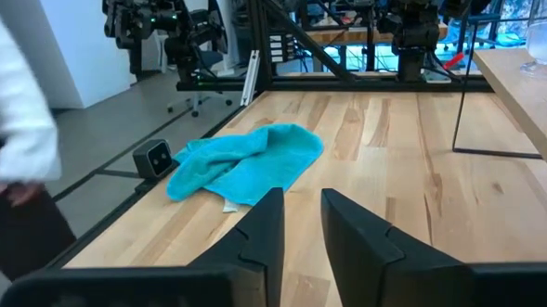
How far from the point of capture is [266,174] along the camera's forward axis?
1.407 ft

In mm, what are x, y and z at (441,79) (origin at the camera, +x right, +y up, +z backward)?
(378, 167, -665)

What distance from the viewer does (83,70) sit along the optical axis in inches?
141.49

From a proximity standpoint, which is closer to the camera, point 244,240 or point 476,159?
point 244,240

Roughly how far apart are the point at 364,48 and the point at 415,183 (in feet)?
4.75

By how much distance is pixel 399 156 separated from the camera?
447 millimetres

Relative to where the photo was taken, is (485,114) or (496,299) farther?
(485,114)

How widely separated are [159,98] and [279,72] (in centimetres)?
334.1

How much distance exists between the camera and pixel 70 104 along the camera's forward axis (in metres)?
3.68

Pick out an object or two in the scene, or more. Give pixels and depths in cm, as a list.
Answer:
- small black box (151, 157): 43.5 cm

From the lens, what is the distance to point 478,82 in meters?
0.65

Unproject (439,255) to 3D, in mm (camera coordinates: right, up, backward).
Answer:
(35, -22, -63)

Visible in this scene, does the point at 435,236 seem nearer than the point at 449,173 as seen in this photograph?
Yes

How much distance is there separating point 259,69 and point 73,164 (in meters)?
2.32

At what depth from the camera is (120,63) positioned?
405.0 cm

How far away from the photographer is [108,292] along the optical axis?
0.04 m

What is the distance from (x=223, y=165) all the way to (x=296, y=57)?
62.90 inches

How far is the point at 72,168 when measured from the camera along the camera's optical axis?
2417 mm
